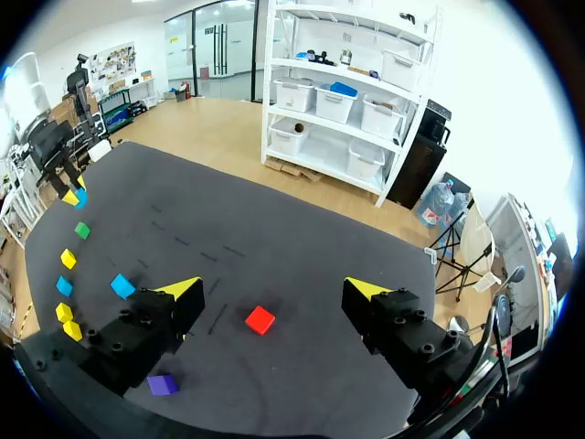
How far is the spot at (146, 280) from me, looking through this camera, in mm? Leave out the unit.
270
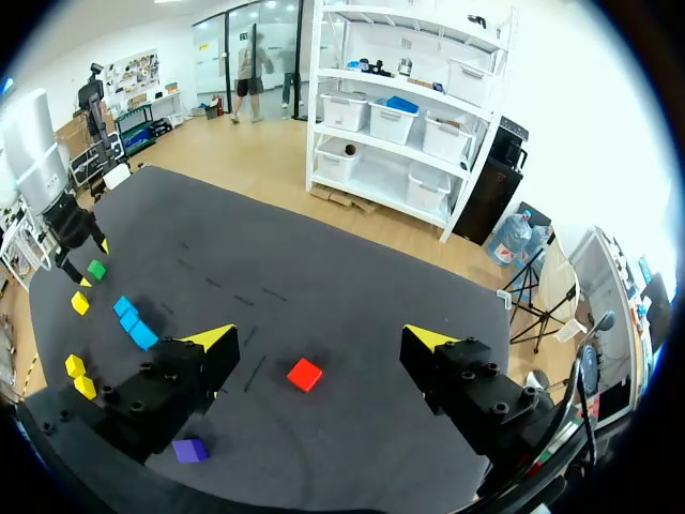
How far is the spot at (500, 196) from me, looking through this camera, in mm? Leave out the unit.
1188
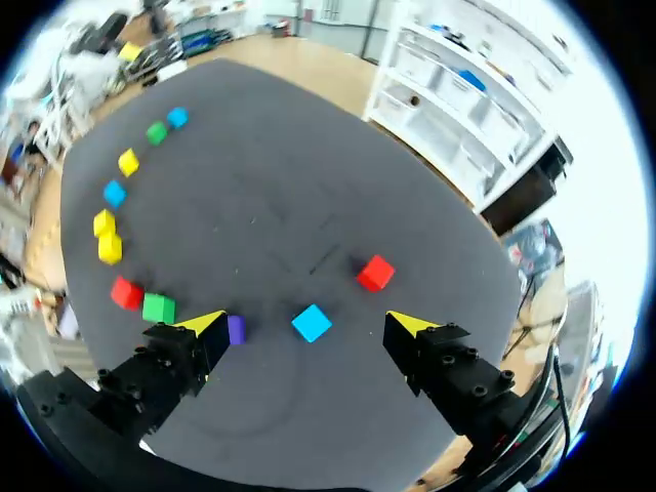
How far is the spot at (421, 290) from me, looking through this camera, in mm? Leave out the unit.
270
